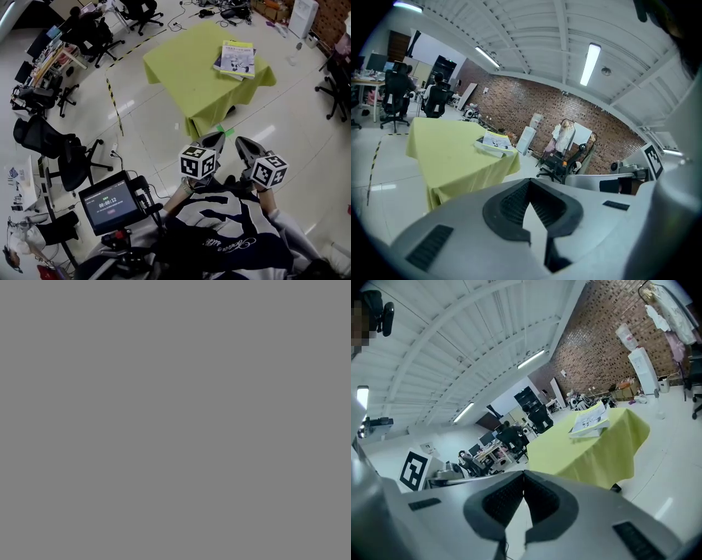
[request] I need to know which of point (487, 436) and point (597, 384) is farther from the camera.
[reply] point (487, 436)
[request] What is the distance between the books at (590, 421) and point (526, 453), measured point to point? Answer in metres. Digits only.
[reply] 2.38
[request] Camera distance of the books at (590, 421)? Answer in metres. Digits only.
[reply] 0.42
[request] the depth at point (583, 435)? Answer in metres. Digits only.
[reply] 0.42
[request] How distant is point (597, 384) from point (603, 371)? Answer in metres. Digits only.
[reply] 0.60
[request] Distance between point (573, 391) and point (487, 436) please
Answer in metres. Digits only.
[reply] 4.36
